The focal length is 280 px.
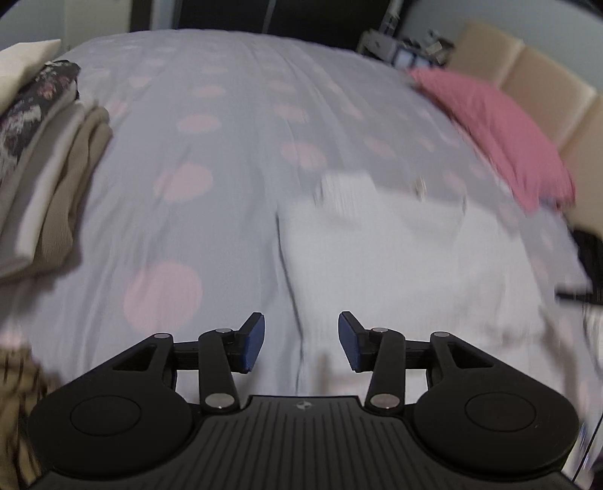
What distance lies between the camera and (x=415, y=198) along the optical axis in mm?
393

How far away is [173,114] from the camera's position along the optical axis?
363 mm

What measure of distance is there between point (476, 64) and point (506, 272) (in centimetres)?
116.2

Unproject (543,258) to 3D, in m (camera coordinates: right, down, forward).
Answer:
(0.512, 0.012, 0.437)

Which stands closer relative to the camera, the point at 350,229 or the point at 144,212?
the point at 144,212

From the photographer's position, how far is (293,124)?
0.428m

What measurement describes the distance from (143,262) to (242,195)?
0.131 metres

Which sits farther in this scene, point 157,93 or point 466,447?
point 157,93

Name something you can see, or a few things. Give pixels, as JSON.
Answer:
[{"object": "beige headboard", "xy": [534, 93]}]

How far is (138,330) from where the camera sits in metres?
0.181

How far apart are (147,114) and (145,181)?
173 millimetres

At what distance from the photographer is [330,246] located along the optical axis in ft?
0.947

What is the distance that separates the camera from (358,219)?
0.327 meters

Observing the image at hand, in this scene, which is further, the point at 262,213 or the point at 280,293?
the point at 262,213

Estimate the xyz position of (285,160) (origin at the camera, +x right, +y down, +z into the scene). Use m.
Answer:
(-0.025, -0.122, 0.358)

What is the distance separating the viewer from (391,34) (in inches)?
57.44

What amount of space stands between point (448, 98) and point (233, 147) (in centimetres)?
80.4

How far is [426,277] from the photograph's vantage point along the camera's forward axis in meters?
0.301
